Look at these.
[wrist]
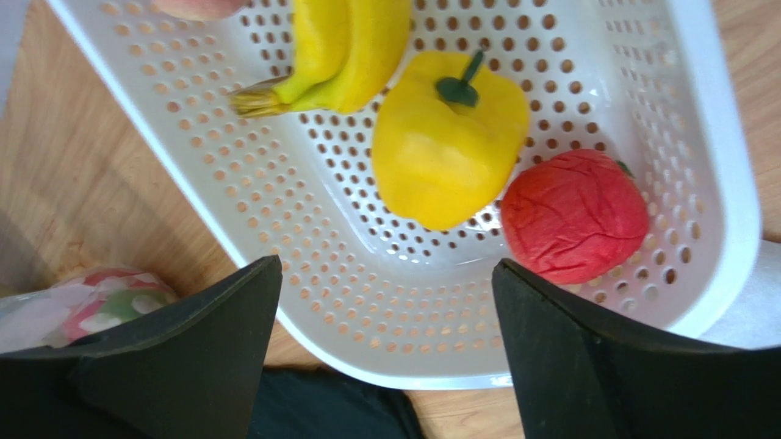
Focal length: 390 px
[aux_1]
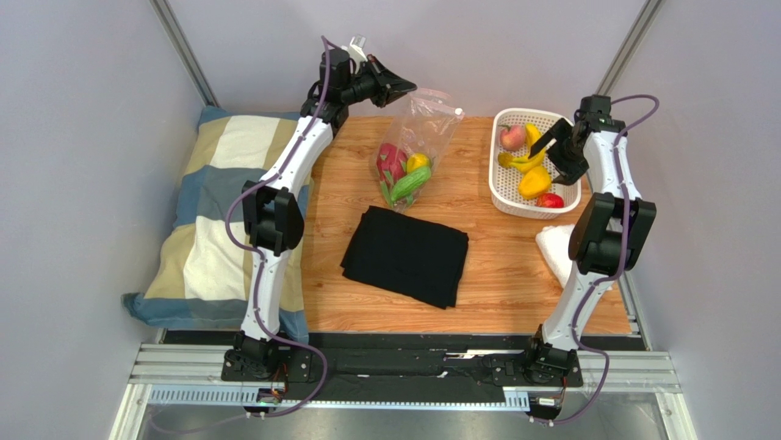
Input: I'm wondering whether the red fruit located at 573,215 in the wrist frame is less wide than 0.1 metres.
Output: Yep
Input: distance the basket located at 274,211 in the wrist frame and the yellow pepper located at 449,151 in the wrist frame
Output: 0.138 metres
